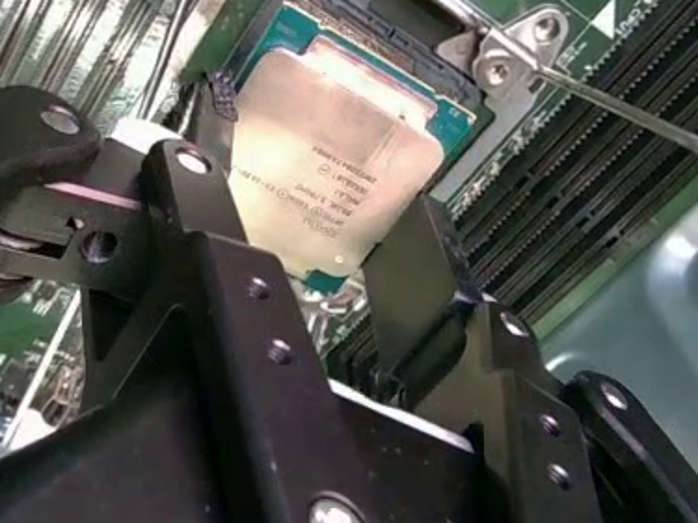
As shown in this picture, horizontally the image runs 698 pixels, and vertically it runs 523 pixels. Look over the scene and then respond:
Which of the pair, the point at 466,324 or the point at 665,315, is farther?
the point at 665,315

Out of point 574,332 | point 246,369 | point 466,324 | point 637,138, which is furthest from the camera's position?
point 574,332

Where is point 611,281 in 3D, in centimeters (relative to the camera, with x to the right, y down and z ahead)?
(6.9, 0.5, 20.5)

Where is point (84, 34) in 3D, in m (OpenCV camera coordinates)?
(-0.057, -0.049, 0.151)

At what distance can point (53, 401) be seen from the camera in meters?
0.212

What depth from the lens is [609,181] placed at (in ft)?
0.604

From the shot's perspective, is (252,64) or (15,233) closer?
(15,233)

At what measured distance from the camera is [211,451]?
0.074 metres

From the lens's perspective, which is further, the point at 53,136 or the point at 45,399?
the point at 45,399

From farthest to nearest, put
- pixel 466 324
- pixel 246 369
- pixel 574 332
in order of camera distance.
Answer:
pixel 574 332, pixel 466 324, pixel 246 369

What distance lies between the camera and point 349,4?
0.154 meters

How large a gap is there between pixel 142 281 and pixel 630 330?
134 millimetres

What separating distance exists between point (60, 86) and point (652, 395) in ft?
0.504

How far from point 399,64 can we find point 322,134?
0.027m

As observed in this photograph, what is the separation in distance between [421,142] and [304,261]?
0.037 m

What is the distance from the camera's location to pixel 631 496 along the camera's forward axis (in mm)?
111

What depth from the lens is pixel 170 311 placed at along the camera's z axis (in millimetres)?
91

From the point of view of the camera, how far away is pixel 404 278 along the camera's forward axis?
151 mm

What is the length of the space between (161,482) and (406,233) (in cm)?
9.8

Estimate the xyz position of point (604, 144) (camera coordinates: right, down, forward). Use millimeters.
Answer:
(59, -27, 177)

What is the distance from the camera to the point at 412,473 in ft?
0.289

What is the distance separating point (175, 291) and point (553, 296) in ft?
0.446

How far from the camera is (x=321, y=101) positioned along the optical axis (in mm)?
144
